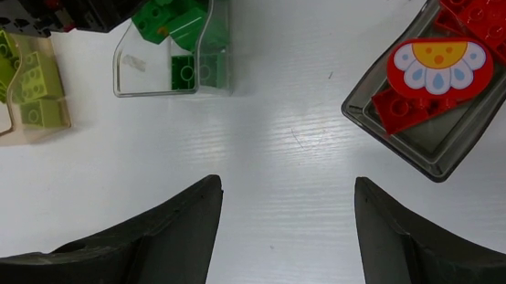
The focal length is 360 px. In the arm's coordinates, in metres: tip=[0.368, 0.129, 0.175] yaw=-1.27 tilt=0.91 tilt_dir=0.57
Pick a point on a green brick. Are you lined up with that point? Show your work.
Green brick: pixel (41, 113)
Spot straight below the gripper: (356, 161)
Error right in the picture ~ -0.323 m
Error up in the picture ~ 0.045 m
Picture right, in the arm's axes = (cos(yaw), sin(yaw)) = (cos(-1.27), sin(-1.27)) = (0.296, -0.955)
Picture up, in the arm's axes = (-sin(yaw), cos(yaw)) = (0.955, 0.296)
Move = error right * picture right + error up * picture up = -0.323 * (0.296, -0.955) + 0.045 * (0.955, 0.296) = (-0.053, 0.322) m
Goal = tip + move = (0.368, 0.129) + (-0.053, 0.322) = (0.315, 0.451) m
Distance to move = sqrt((-0.053)**2 + 0.322**2) = 0.326 m
Lined up (within 0.02 m)? 0.326 >= 0.02, so no
